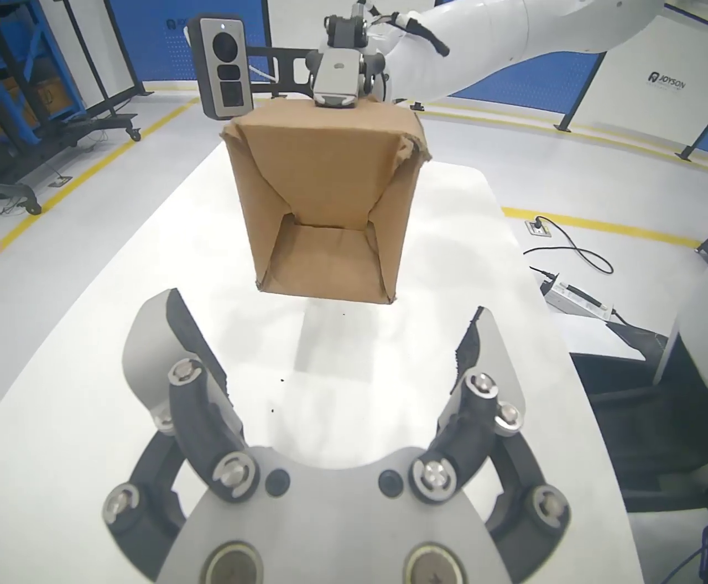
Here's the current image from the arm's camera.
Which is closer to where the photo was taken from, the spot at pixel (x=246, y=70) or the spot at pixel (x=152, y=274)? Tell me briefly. The spot at pixel (x=246, y=70), by the look of it.
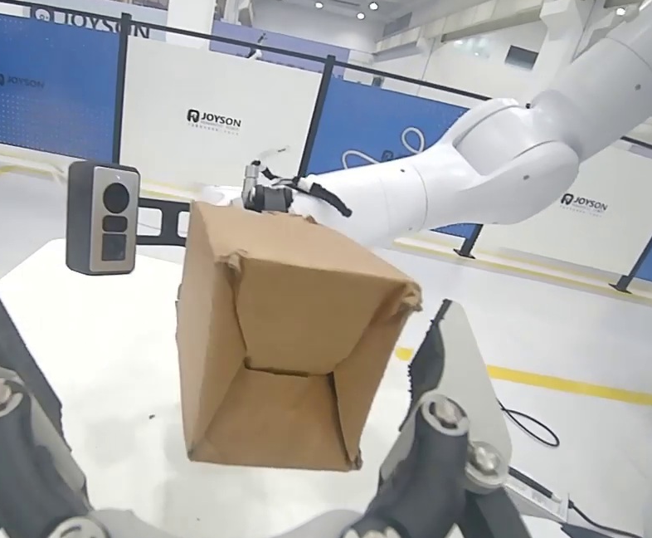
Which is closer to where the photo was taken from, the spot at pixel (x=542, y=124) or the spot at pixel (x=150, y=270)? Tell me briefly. The spot at pixel (x=542, y=124), by the look of it.
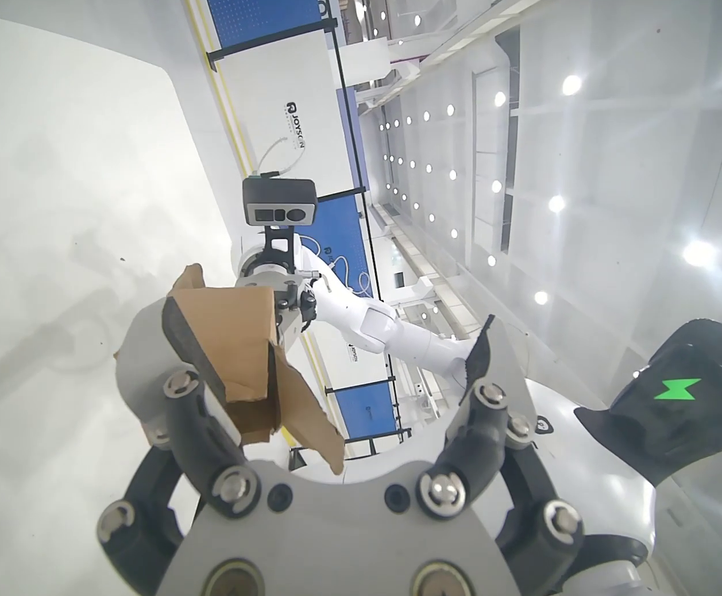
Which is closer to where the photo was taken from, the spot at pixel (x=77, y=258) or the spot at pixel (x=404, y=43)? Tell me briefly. The spot at pixel (x=77, y=258), by the look of it.
